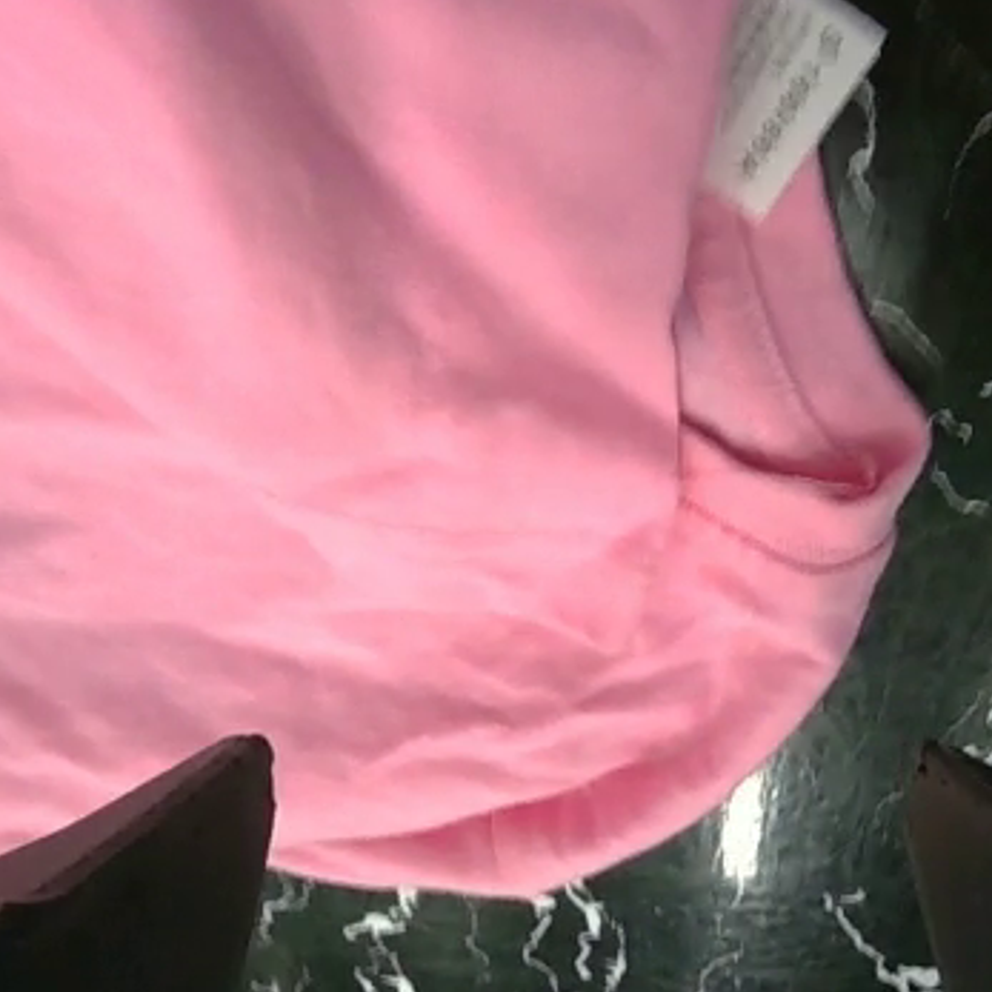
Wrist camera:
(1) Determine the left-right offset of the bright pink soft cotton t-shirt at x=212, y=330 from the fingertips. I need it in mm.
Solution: left 61
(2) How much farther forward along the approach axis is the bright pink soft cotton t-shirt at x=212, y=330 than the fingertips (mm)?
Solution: 74
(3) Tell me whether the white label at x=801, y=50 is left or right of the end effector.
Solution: right
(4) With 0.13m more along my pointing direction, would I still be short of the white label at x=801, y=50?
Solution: No.
